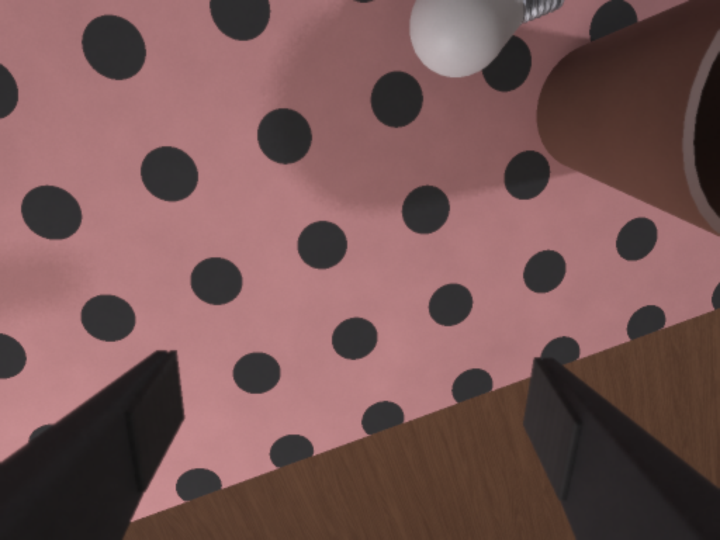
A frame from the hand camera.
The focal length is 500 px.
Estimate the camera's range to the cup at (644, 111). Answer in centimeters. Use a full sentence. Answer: The distance from the camera to the cup at (644, 111) comes out to 13.9cm.
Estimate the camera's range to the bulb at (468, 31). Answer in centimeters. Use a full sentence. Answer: The distance from the camera to the bulb at (468, 31) comes out to 16.8cm.
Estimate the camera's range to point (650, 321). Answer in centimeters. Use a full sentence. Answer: The distance from the camera to point (650, 321) comes out to 26.0cm.
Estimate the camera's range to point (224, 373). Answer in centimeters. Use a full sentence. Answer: The distance from the camera to point (224, 373) comes out to 23.1cm.
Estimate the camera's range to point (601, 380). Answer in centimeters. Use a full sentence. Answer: The distance from the camera to point (601, 380) comes out to 128.7cm.
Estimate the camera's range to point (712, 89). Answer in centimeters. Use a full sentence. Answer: The distance from the camera to point (712, 89) comes out to 19.0cm.
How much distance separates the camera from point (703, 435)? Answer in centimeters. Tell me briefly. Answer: The camera is separated from point (703, 435) by 140.4cm.
